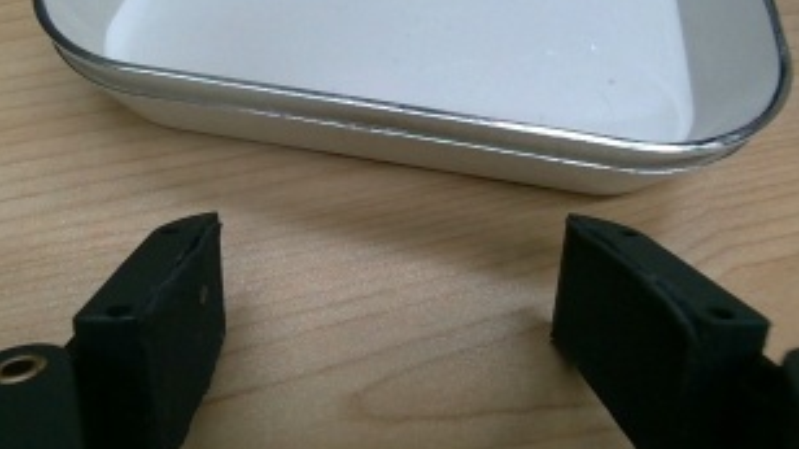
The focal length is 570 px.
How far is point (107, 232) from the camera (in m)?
0.124
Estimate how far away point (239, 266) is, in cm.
12.1
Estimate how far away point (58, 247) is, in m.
0.122
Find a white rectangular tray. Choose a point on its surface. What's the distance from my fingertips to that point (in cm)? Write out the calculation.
Where the fingertips would meet: pixel (385, 258), depth ≈ 11.4 cm
White rectangular tray: pixel (411, 27), depth ≈ 14.8 cm
Ahead = object depth - fingertip depth = 14.8 - 11.4 = 3.4 cm
Right of the fingertips ≈ 1.0 cm
Down from the fingertips ≈ -5.9 cm
Straight-line distance = √(ahead² + right² + down²) = √(3.4² + 1.0² + (-5.9)²) = 6.9 cm
